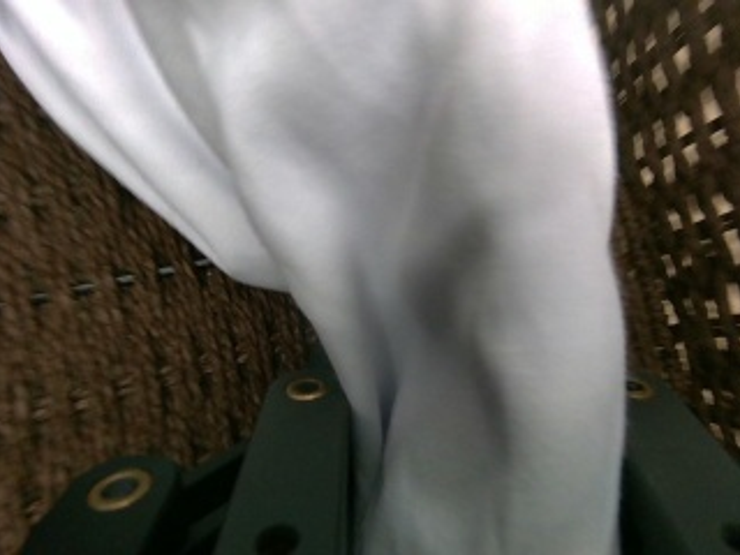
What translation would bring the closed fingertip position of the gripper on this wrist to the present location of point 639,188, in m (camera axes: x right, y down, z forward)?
(0.069, -0.035, 0.039)

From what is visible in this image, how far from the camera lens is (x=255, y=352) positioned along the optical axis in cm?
15.0

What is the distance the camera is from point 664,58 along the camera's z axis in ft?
0.436

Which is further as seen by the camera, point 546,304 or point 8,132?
point 8,132

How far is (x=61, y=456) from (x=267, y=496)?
0.115 metres

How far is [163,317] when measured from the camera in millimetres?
148

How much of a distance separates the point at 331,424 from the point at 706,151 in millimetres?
120

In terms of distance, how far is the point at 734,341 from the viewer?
129 millimetres

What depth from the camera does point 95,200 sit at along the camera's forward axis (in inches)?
5.83

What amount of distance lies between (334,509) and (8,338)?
13.0 cm

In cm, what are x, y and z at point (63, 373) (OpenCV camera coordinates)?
(-8.5, 2.7, 14.3)

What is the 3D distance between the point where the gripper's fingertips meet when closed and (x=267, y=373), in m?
0.062

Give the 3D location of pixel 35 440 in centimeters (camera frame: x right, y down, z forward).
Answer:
(-9.1, 4.5, 14.1)

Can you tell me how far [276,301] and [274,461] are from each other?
0.091m

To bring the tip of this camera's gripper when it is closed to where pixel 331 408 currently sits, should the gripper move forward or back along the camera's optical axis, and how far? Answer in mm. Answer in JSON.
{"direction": "back", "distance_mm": 38}

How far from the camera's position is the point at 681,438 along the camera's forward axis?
6.4cm

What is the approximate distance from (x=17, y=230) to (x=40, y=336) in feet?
0.101

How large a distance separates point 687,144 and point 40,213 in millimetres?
181

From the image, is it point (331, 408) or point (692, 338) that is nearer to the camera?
point (331, 408)

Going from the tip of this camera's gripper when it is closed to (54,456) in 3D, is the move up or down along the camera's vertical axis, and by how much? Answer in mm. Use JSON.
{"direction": "down", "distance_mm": 42}

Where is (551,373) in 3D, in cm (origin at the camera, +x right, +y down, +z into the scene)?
(2.2, 1.2, 6.0)

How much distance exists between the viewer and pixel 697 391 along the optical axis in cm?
14.7

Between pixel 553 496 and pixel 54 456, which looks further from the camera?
pixel 54 456

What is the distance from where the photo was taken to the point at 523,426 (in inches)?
2.38

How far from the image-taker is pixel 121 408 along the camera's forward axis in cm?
14.5
